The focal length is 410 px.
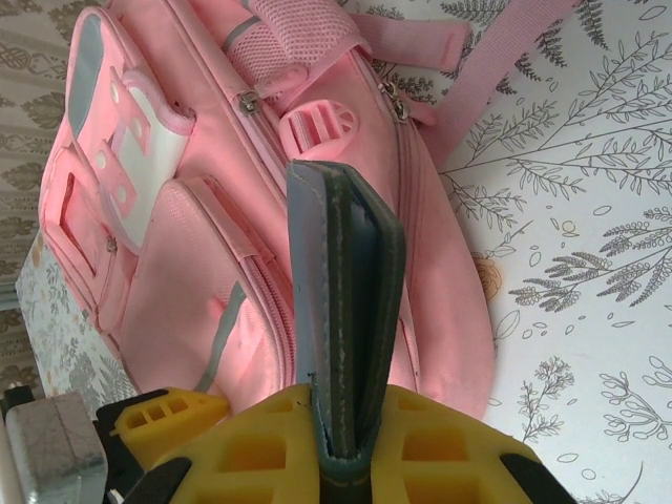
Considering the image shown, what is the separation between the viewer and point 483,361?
230 millimetres

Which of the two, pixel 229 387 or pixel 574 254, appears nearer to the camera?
pixel 574 254

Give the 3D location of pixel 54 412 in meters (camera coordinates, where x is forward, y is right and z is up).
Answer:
(0.158, -0.111, -0.063)

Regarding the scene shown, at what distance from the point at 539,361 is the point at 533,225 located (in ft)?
0.246

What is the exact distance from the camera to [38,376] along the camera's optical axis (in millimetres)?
811

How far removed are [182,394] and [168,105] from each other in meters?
0.170

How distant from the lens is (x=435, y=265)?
21.6 centimetres

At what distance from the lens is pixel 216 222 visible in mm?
210

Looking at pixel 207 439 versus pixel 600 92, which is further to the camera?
pixel 600 92

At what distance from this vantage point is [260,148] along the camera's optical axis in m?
0.212

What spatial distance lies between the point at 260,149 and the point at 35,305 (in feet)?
2.443

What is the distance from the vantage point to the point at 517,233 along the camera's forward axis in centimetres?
22.6

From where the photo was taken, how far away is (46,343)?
710 millimetres

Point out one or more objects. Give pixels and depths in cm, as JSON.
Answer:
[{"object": "flat dark blue book", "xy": [347, 295], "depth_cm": 6.4}]

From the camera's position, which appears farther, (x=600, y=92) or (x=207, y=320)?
(x=207, y=320)

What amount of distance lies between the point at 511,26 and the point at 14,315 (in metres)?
1.024

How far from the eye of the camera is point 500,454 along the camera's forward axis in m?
0.062

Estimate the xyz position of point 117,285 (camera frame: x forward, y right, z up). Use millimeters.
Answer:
(330, -180, -27)
